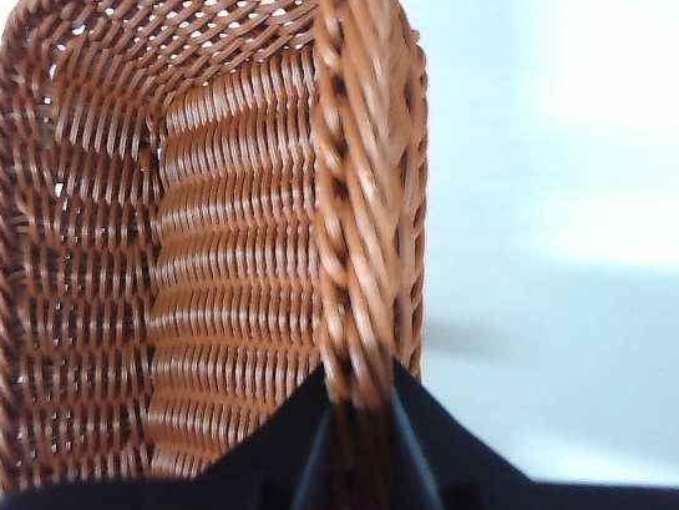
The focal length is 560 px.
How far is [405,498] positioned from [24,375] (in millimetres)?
195

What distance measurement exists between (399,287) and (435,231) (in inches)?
4.66

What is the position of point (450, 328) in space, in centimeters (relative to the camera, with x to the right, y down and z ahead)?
(4.6, 3.1, 23.3)

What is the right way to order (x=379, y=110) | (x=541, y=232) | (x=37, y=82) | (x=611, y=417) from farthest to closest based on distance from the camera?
1. (x=37, y=82)
2. (x=541, y=232)
3. (x=611, y=417)
4. (x=379, y=110)

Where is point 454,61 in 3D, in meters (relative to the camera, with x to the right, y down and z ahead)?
(0.053, -0.088, 0.257)

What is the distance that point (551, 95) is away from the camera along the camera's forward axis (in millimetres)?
232

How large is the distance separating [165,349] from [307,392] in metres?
0.166

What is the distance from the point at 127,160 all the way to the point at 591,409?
22.6 centimetres

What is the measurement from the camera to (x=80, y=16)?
0.231 meters

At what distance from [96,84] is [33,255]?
0.262 ft

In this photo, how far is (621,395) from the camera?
19.8cm

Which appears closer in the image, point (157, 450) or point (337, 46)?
point (337, 46)

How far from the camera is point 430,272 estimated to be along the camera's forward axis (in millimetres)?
242

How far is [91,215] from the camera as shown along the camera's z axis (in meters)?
0.259

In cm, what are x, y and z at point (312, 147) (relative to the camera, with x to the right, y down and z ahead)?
(-1.0, -4.1, 21.7)

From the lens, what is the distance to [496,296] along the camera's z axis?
8.91 inches

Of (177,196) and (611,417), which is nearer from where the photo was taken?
(611,417)

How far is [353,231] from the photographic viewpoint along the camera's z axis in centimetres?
11.6

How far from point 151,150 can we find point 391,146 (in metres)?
0.184

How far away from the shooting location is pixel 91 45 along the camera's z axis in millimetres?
244

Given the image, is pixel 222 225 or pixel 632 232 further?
pixel 222 225

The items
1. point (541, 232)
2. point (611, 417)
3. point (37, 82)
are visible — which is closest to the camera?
point (611, 417)

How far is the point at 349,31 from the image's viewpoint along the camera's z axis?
0.121 metres
